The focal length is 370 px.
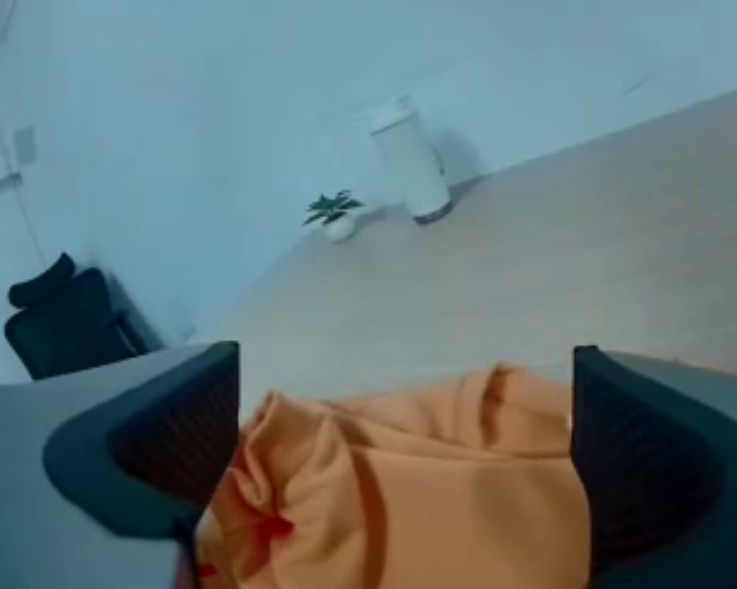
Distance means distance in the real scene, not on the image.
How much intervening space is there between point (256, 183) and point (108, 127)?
0.666 m

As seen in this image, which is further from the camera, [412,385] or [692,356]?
[412,385]

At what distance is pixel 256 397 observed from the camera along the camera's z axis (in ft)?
1.275

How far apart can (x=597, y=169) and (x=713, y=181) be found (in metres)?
0.168

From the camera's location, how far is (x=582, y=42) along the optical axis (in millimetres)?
413

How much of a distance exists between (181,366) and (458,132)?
2.033 ft

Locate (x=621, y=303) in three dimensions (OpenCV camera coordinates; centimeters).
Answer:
(18.8, 1.7, 24.9)

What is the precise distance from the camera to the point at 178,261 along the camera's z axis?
1216 millimetres

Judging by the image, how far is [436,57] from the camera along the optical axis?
0.515 metres

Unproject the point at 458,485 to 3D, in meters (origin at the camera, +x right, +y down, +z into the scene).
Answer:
(0.047, 0.107, 0.202)

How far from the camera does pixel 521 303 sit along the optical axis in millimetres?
313

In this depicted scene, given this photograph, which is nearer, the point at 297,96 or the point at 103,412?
the point at 103,412

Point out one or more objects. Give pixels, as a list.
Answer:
- orange cloth (390,573)

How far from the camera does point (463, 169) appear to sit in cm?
62.5

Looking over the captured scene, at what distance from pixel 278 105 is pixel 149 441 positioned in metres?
0.778

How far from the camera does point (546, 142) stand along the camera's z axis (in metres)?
0.535

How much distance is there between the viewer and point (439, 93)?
55.5cm

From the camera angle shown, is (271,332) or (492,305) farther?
(271,332)
